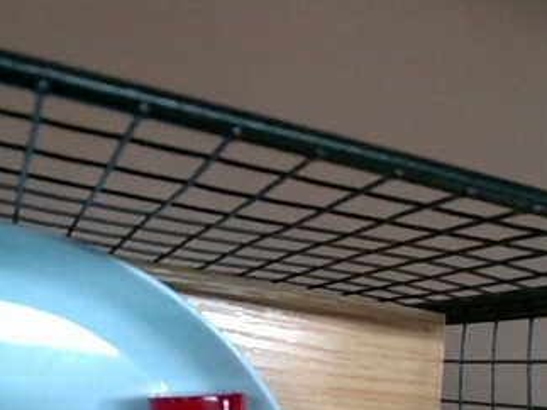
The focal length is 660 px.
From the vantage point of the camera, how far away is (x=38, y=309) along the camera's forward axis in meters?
0.152

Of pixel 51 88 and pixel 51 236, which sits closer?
pixel 51 88

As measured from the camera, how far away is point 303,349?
19.4cm

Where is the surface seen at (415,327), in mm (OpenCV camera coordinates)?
(45, 40, 213)

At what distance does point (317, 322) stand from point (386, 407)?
0.115ft

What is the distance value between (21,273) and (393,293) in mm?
113

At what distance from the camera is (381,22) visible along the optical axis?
0.433m

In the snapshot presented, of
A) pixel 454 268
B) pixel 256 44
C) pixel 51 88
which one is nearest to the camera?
pixel 51 88

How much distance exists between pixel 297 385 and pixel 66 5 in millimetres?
249

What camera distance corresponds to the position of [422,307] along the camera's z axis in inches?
8.56

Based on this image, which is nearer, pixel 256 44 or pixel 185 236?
pixel 185 236

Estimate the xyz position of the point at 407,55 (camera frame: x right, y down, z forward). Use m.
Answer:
(0.082, -0.093, 0.436)

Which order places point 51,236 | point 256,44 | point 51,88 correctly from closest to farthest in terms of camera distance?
point 51,88
point 51,236
point 256,44

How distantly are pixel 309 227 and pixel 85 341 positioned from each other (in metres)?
0.062

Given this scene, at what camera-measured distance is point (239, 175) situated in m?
0.373

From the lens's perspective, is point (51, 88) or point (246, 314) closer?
point (51, 88)

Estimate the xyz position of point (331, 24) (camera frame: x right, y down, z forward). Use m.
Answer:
(0.033, -0.107, 0.416)

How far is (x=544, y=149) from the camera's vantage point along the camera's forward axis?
0.470m

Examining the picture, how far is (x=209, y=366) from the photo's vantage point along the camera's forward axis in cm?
16.3

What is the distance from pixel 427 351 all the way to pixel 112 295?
108 mm

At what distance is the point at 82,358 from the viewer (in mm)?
156

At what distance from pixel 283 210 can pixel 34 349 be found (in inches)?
5.83

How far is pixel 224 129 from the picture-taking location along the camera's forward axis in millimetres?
94
